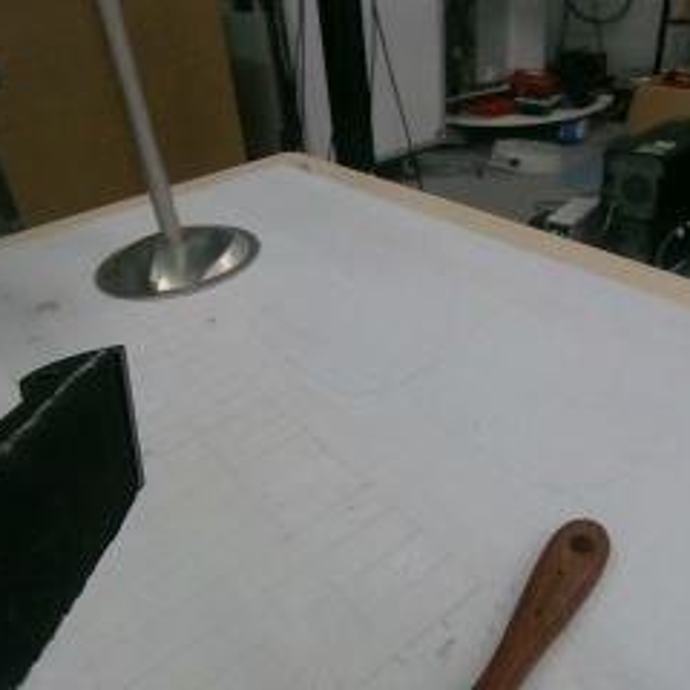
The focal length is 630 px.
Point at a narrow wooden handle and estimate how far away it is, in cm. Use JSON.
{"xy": [570, 564], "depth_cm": 25.0}
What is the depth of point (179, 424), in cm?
37.1
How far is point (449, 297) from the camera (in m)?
0.468
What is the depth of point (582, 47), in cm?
325.6
